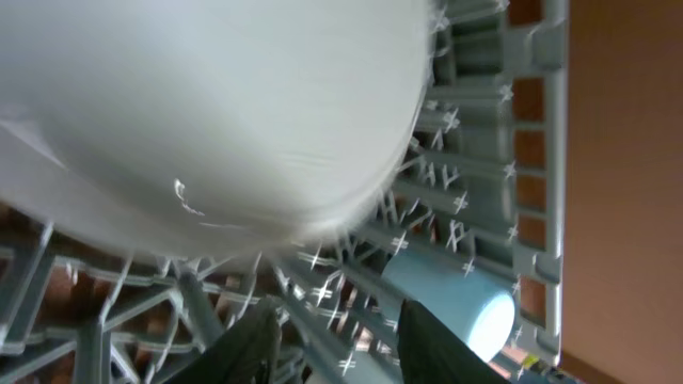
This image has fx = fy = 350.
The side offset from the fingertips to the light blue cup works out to 0.081 m right.
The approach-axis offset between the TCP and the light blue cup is 0.118 m.
